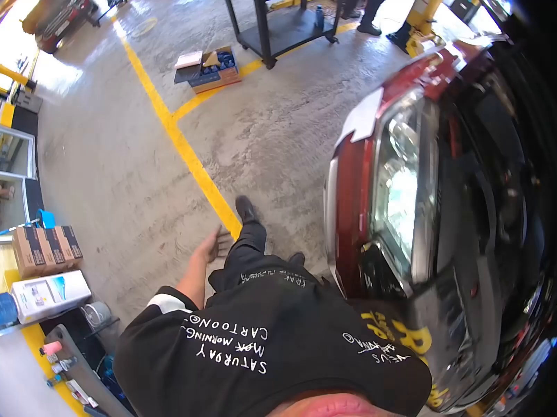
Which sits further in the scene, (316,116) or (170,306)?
(316,116)

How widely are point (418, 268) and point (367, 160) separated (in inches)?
13.30

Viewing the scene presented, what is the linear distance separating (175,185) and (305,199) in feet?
3.240

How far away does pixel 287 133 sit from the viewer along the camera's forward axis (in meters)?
1.505

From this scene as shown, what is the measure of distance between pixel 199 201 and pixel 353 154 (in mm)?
1197

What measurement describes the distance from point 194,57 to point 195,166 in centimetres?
92.6

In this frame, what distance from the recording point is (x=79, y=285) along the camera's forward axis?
4.458 ft

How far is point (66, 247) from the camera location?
4.385 feet

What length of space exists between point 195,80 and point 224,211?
1.036 m

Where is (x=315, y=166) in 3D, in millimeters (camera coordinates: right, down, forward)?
(267, -297, 1490)

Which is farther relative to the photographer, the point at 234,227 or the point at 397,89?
the point at 234,227

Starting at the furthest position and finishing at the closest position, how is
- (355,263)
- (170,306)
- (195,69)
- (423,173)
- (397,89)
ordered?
(195,69) > (355,263) > (397,89) > (423,173) > (170,306)

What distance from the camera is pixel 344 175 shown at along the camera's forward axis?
2.340ft

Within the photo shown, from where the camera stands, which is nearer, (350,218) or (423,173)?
(423,173)

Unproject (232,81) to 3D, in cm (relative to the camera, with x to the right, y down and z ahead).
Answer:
(-35.1, -104.2, 149.6)

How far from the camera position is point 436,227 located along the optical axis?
0.385 meters

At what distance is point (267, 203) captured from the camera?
1.488 meters

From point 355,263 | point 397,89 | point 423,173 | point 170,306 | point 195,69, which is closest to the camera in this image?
point 170,306

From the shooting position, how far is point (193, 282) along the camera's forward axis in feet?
1.637

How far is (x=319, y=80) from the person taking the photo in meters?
1.548

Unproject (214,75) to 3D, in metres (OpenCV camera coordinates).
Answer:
(-0.463, -1.029, 1.367)

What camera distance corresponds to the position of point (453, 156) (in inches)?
15.02

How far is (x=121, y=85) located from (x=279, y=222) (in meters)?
2.201
